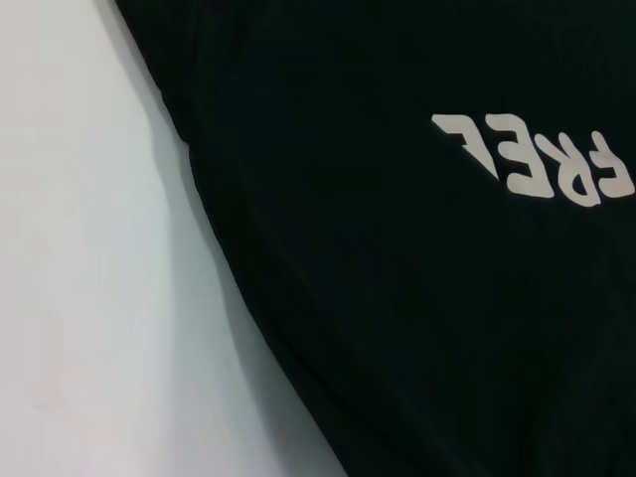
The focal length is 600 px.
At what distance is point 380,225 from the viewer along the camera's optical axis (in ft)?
0.855

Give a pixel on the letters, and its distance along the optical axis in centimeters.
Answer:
(539, 165), 34.0 centimeters

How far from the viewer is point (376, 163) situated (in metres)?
0.275

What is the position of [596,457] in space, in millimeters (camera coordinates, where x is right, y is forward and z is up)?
(123, 263, -93)

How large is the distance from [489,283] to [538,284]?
0.106 ft

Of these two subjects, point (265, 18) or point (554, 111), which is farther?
point (554, 111)

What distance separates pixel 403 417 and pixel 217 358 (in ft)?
0.226

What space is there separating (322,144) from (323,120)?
1.3cm

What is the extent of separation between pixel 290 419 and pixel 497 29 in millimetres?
282

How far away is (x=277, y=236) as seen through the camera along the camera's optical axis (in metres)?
0.228

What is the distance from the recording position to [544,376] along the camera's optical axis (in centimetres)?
26.9

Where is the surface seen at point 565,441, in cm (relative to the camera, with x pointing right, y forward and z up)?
(10.7, 25.8, -8.4)

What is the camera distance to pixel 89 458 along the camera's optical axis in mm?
182

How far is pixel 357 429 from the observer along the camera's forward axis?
0.214m

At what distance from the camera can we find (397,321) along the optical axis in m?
0.244

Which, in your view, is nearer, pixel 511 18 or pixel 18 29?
pixel 18 29

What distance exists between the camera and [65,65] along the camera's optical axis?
231mm

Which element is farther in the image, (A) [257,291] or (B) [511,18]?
(B) [511,18]
